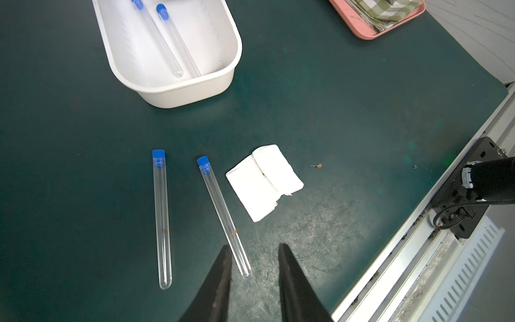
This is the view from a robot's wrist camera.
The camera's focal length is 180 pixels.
Not the length, the width: how wide is the white cloth? [cm] Just the number.
=> 8.9
depth check: the test tube at (202, 161) vs the pink tray, which is farther
=> pink tray
Could you work out the distance between the white tub at (202, 18) and the test tube at (202, 161)? [cm] Just the number.
=> 24.8
